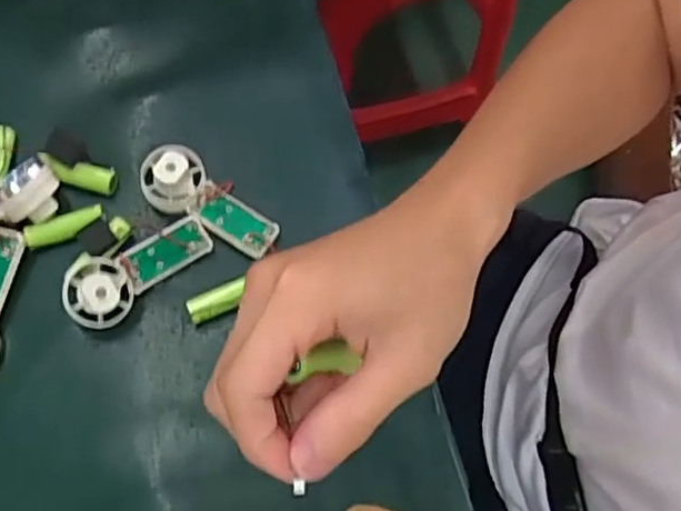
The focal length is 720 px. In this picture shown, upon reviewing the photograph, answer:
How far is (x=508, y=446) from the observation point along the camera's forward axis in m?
0.520

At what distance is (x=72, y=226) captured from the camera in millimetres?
434

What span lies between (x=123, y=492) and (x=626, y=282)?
1.071 feet

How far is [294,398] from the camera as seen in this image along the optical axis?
0.917 feet

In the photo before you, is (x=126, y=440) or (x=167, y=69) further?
(x=167, y=69)

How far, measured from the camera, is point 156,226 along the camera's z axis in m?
0.456

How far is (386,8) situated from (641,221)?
62.1 cm

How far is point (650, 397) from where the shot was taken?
0.390 m

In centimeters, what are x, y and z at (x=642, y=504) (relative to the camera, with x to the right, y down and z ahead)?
(15.9, 13.2, 38.7)

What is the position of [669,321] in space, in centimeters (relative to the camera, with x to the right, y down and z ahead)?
(16.8, 3.5, 38.2)

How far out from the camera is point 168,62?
48.1 centimetres

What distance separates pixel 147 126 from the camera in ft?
1.543

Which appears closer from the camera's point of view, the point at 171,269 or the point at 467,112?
the point at 171,269

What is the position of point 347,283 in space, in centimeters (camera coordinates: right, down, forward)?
(0.2, 1.0, 25.2)

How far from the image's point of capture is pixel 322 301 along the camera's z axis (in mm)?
248

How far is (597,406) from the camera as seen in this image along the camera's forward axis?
0.425 meters

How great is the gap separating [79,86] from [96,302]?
0.174m

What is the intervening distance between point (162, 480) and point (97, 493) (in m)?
0.039

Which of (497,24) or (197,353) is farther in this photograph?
(497,24)

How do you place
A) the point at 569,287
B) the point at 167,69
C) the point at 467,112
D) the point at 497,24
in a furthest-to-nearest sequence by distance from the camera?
the point at 467,112 → the point at 497,24 → the point at 569,287 → the point at 167,69

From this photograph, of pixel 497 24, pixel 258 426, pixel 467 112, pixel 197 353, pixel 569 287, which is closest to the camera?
pixel 258 426

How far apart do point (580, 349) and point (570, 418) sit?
0.043 meters

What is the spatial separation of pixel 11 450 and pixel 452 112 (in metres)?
0.922
